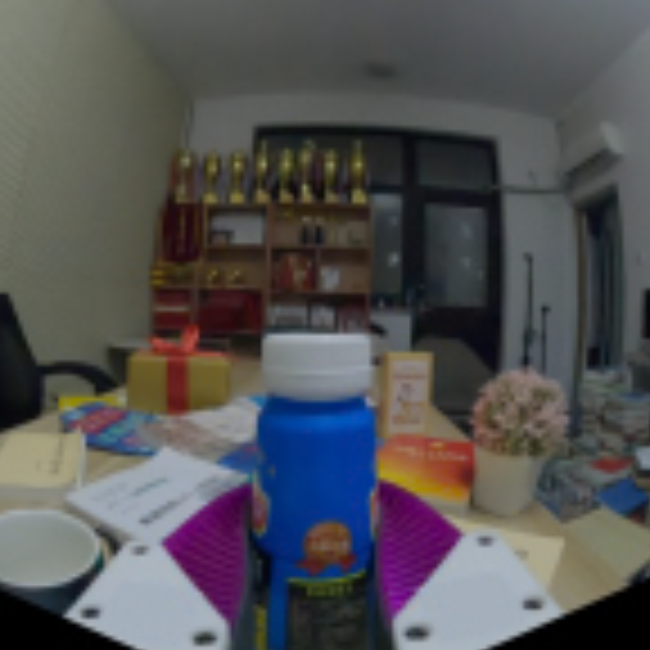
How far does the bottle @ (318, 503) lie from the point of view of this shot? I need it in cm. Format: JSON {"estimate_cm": 9.4}
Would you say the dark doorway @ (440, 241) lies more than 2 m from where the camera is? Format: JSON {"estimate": true}
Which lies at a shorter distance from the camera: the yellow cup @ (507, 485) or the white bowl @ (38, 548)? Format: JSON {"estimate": "white bowl"}
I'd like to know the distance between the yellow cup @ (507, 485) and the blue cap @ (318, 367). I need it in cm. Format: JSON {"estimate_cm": 34.7}
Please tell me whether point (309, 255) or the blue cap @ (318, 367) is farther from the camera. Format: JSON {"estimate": "point (309, 255)"}
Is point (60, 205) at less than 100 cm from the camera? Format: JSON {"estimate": false}
